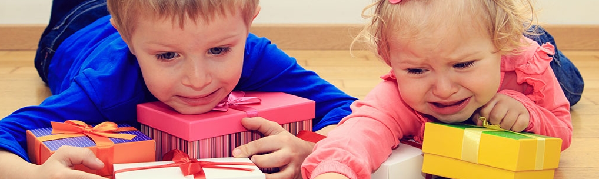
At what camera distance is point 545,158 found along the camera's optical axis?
88 centimetres

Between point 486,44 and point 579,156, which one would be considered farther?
point 579,156

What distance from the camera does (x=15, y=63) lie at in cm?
201

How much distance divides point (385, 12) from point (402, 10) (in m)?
0.03

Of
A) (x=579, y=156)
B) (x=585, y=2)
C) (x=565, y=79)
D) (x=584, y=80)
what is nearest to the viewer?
(x=579, y=156)

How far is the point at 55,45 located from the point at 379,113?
0.87 meters

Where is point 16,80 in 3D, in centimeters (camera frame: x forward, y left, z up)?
(174, 68, 2)

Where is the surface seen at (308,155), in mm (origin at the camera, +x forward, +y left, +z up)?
(928, -12, -86)

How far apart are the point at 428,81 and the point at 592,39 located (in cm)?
157

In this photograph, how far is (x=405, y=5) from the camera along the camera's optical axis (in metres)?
0.89

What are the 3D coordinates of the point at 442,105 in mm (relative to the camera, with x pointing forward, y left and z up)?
(955, -192, -21)

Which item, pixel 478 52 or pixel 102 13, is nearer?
pixel 478 52

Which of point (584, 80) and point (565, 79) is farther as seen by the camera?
point (584, 80)

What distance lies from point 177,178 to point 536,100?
52cm

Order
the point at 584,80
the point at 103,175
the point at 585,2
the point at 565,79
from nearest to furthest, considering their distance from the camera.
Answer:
the point at 103,175 → the point at 565,79 → the point at 584,80 → the point at 585,2

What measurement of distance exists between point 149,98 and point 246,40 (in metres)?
0.19

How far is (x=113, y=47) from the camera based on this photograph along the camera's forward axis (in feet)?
3.53

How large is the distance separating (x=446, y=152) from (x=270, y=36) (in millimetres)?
1360

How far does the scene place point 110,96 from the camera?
39.8 inches

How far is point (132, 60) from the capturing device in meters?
1.05

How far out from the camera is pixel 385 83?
1.04 meters

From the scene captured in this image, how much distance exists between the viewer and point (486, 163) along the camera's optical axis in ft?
2.87

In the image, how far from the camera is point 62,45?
152 cm
